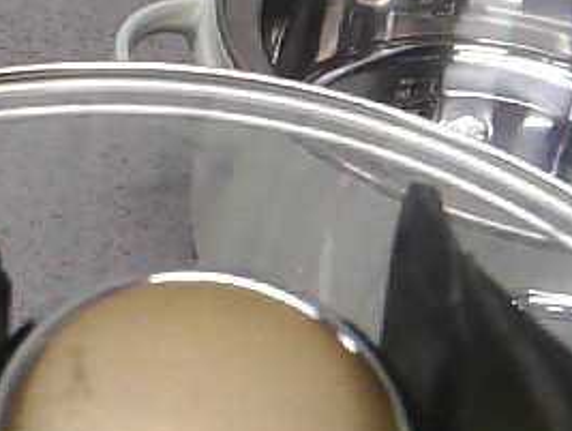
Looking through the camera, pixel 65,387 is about 102 millimeters away.
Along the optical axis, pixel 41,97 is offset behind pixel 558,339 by 94 millimeters.
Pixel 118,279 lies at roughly 112 millimeters from the camera.
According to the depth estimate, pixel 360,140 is 210 millimeters from the camera.
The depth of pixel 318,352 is 109 millimeters.
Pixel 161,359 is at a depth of 105 millimeters.
